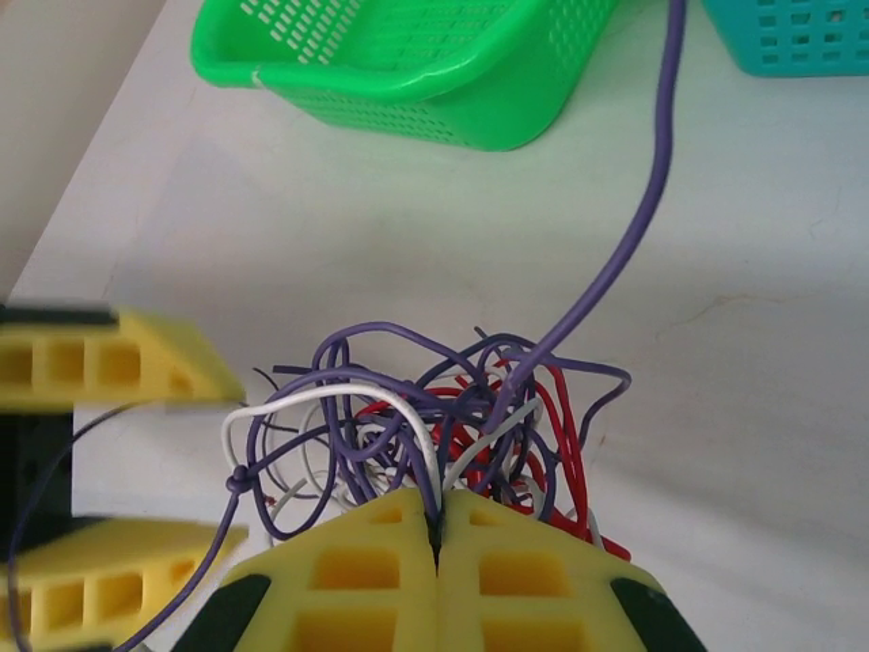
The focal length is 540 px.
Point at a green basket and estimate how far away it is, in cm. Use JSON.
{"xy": [471, 74], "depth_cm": 20.8}
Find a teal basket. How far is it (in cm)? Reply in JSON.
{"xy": [774, 37], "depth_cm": 20.8}
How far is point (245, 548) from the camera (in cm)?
29.8
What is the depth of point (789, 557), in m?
0.180
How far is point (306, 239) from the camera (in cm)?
36.5
